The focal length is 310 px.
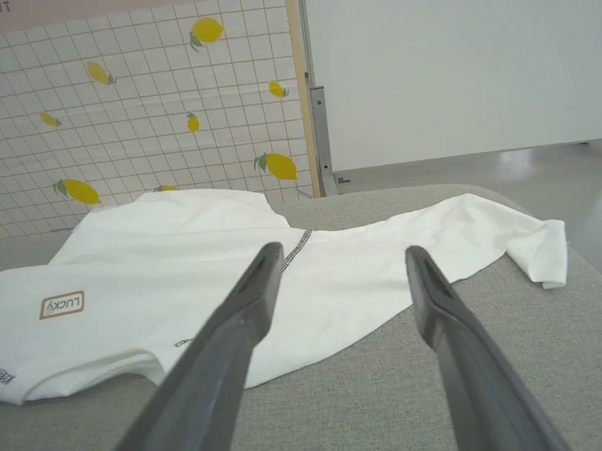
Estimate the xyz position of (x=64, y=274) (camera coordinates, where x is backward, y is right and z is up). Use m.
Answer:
(-0.340, -0.246, -0.051)

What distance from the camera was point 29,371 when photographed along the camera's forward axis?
25.2cm

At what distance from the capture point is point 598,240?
0.769m

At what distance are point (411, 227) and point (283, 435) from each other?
247mm

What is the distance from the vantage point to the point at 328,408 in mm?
201

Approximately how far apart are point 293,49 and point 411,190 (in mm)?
514

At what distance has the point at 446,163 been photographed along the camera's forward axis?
123.4cm

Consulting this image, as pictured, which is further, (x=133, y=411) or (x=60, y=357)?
(x=60, y=357)

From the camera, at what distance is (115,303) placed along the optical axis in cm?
31.1

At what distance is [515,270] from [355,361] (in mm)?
193

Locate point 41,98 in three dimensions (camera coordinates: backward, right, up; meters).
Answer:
(-0.805, -0.646, 0.319)

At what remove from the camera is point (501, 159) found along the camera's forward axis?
1.204 m

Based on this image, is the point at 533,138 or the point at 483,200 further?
the point at 533,138

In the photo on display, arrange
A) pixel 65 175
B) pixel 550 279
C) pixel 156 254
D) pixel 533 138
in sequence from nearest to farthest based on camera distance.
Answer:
pixel 550 279
pixel 156 254
pixel 65 175
pixel 533 138

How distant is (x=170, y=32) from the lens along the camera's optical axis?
0.723m

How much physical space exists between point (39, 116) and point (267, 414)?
0.989 m

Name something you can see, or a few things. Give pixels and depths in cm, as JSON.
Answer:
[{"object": "lemon-patterned tiled panel", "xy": [120, 113], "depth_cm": 83.1}]

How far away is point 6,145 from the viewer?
875 mm
